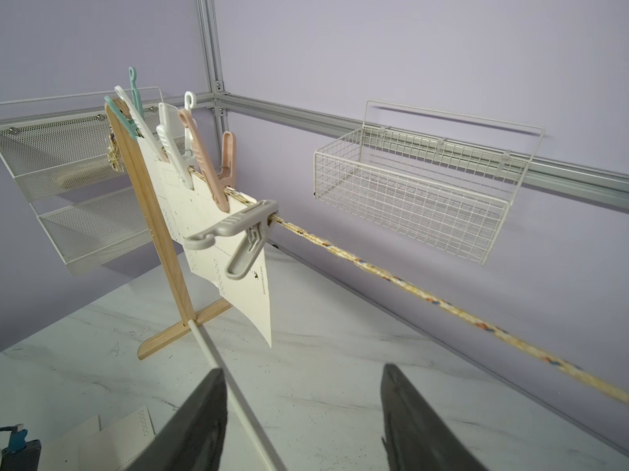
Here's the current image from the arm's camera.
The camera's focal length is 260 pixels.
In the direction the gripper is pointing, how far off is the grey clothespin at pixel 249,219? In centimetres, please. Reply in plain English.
In the pointing direction, the distance still to close between the jaws and the grey clothespin at pixel 249,219 is 7.5 centimetres.
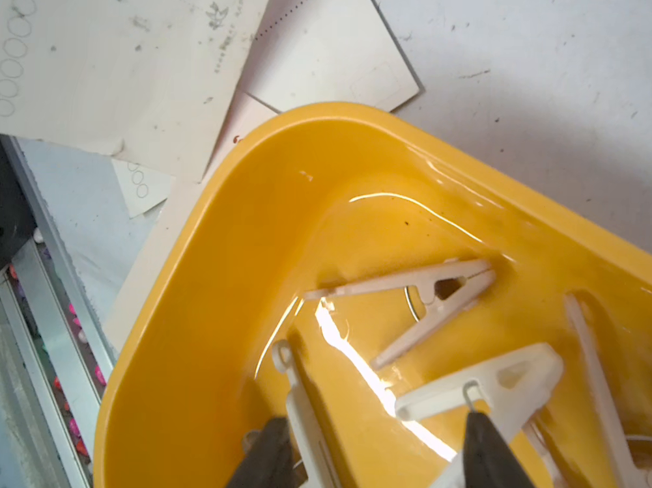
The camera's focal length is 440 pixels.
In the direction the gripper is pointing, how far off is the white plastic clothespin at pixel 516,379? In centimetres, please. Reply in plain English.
In the pointing direction, the distance still to close between the jaws and the white plastic clothespin at pixel 516,379 is 4.6 centimetres.
